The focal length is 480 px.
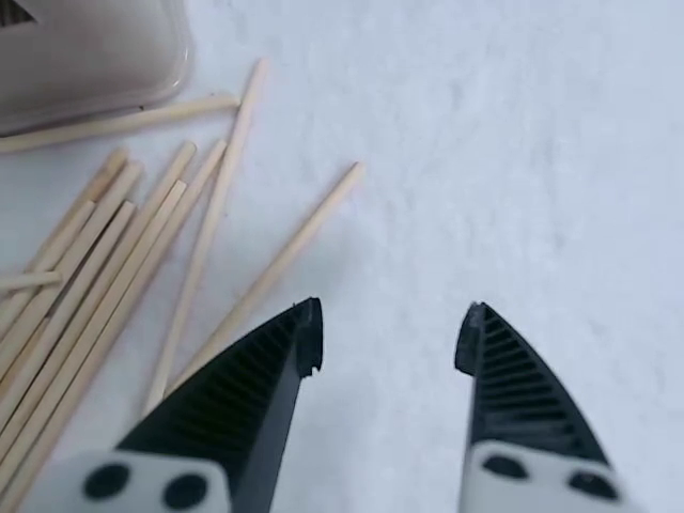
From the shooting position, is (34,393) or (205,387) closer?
(205,387)

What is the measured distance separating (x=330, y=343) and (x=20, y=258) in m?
0.128

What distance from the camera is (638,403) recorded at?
19.6 cm

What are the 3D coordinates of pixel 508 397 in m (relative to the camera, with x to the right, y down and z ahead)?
(0.033, 0.028, 0.093)

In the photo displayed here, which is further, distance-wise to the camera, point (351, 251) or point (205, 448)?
point (351, 251)

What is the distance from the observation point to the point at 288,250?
19.6cm

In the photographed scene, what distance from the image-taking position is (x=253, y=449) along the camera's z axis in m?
0.084

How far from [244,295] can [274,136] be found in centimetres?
6.8

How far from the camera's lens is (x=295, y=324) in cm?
12.3

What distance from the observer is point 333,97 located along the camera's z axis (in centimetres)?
20.8

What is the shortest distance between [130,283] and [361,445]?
10.9cm

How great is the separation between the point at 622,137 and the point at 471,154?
2.60 inches

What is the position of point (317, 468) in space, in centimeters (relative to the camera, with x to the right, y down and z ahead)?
(-0.7, 8.5, 18.8)

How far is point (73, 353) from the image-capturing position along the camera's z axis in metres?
0.183

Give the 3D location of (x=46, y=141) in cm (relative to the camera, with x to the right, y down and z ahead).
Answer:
(-11.5, -4.3, 19.4)

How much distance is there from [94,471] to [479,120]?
0.623ft

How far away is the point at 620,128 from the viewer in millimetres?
211

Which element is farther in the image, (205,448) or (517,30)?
(517,30)

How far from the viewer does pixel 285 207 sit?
200mm

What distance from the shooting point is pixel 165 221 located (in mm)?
193

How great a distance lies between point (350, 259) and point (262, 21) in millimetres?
110
